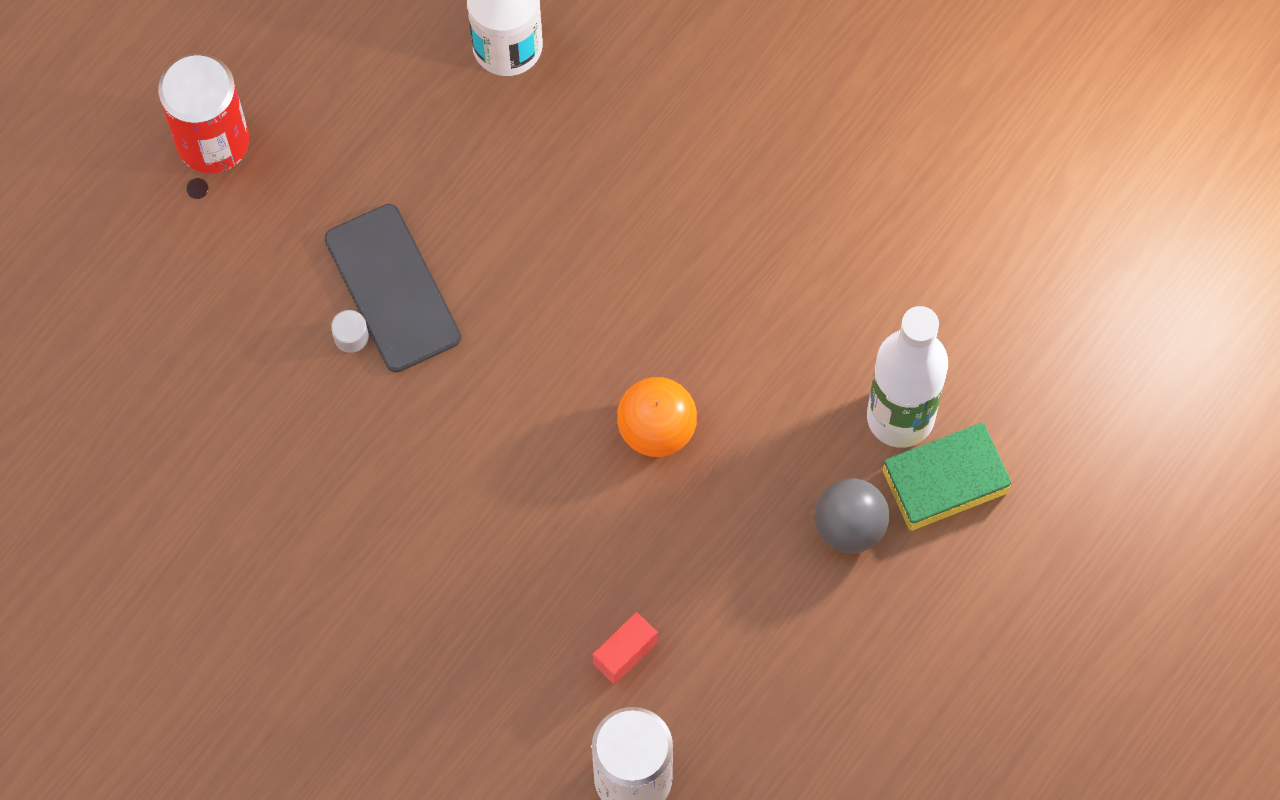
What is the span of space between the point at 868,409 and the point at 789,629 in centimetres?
20.6

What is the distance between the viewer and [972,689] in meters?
2.86

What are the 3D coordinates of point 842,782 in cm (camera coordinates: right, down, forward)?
(17.1, 32.4, 283.6)

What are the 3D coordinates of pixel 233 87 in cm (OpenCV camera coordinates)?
(-35.4, -27.2, 292.0)

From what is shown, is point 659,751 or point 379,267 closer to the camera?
point 659,751

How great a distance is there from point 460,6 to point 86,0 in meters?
0.34

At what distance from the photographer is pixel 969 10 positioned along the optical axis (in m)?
3.07

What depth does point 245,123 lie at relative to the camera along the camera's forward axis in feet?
9.85

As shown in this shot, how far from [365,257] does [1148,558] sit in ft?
2.42

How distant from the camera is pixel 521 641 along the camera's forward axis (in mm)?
2878

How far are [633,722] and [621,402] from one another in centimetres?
31.2

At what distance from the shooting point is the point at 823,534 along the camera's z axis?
2.87 meters

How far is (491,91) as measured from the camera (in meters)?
3.05

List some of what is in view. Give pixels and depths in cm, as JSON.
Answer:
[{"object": "block", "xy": [625, 648], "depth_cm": 283.9}, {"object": "cylinder", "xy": [349, 331], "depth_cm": 294.2}]

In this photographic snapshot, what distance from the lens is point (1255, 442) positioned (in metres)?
2.93

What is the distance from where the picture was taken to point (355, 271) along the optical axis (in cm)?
298.1

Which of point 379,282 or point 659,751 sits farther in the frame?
point 379,282
